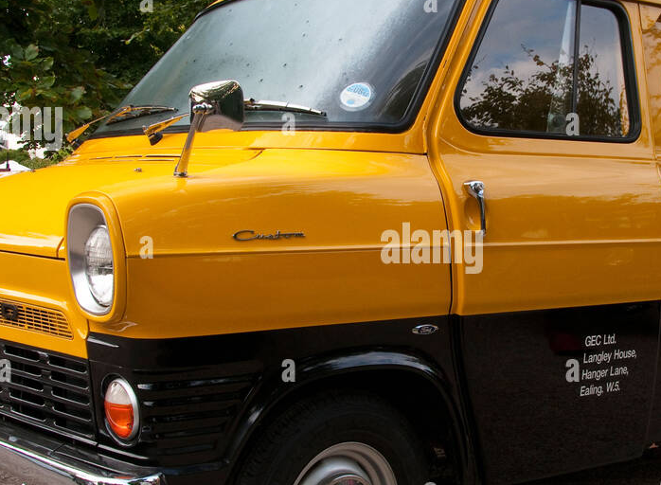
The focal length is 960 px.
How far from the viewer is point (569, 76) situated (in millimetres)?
3800

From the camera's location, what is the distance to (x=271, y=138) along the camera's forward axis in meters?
3.42

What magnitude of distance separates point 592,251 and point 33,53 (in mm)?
3291

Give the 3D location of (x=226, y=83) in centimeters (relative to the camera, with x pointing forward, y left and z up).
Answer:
(318, 33, 51)

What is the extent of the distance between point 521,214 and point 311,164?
2.71ft

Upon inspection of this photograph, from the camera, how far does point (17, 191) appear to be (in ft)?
11.8

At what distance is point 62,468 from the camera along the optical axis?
2.88 metres

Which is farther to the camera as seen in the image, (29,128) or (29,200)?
(29,128)

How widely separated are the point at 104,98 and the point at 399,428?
3.29m

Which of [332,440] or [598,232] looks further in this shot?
[598,232]

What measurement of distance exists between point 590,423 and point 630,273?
627 millimetres

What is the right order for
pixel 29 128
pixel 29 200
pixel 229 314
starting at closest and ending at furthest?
pixel 229 314 → pixel 29 200 → pixel 29 128

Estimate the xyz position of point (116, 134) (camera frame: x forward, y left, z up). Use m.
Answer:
(4.11, 0.88, 0.44)

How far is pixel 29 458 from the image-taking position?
9.82 ft

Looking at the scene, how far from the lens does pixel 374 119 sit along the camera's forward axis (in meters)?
3.39

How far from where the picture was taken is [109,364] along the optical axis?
2.83 meters

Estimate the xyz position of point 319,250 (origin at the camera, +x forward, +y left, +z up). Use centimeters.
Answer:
(302, 3, -3)

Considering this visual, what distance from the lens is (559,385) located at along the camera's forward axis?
361cm

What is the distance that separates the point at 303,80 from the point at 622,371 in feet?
5.65

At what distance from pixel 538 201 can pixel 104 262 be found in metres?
1.59

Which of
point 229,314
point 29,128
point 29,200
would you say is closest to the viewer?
point 229,314

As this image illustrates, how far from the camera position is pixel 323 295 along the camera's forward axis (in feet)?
9.92
